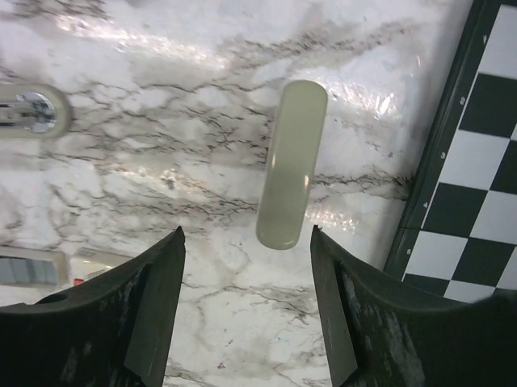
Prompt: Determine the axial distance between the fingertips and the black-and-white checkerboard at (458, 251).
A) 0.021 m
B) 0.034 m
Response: B)

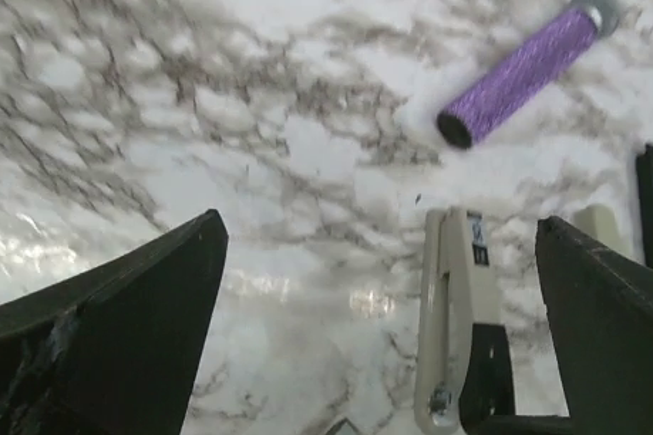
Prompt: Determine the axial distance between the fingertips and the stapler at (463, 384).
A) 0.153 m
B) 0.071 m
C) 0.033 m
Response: C)

